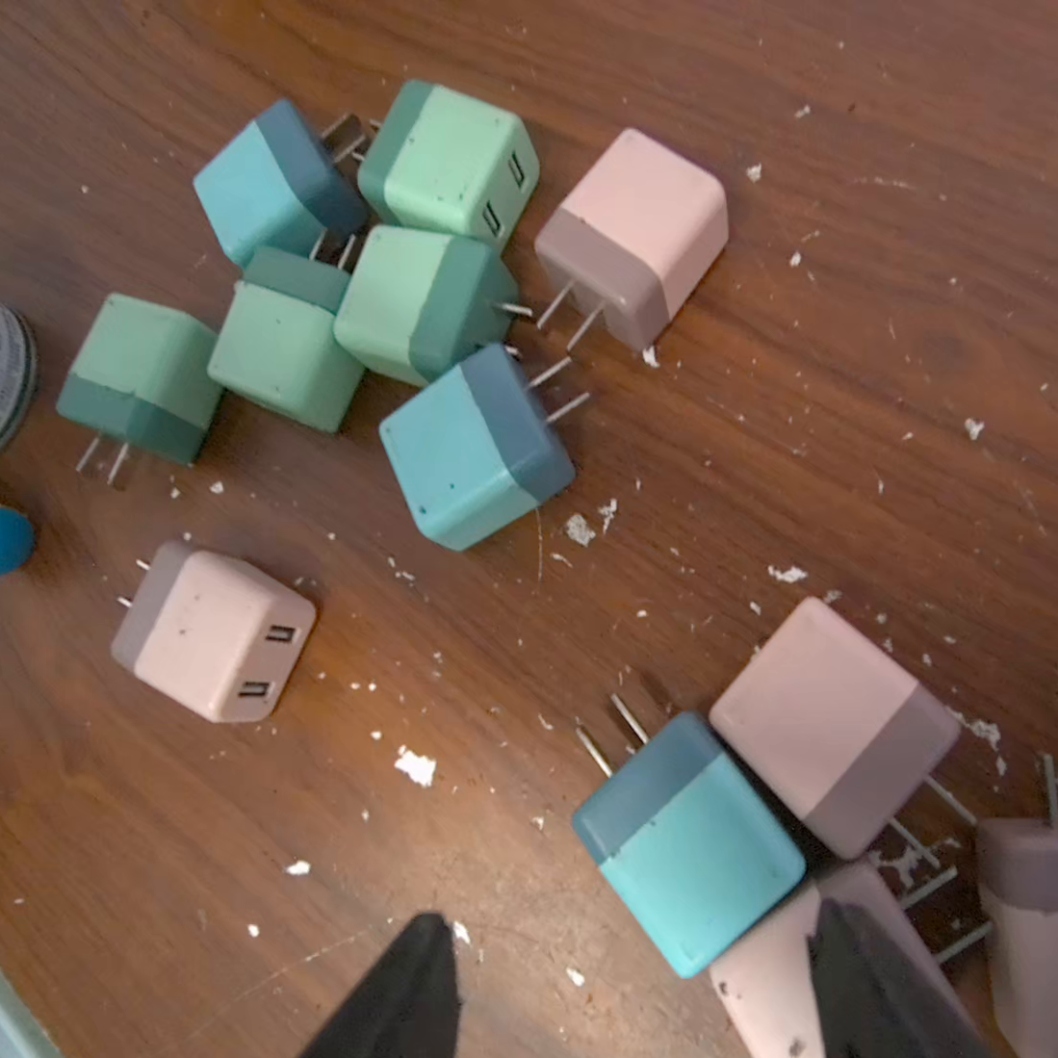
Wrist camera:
Which direction of camera yaw, left or right, would bring the teal box at (690, 848) closer to the middle of the image? -> right
Gust hitting the pale pink plug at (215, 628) on its centre-facing side: would it move right or left in the photo? -> left
